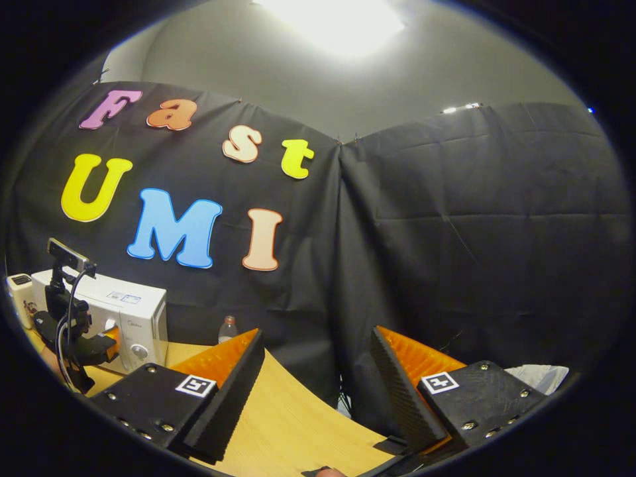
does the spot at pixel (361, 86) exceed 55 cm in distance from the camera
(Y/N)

Y

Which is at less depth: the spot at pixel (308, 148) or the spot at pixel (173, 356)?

The spot at pixel (173, 356) is nearer the lens.

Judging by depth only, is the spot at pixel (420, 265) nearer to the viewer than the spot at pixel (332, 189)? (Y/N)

Y

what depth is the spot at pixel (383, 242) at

The depth is 84.4 cm.

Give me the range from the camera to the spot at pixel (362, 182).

100.6 cm, roughly.

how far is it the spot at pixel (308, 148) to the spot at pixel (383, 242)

It comes to 74.8 cm.

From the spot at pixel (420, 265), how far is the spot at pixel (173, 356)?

I get 95.7 cm.

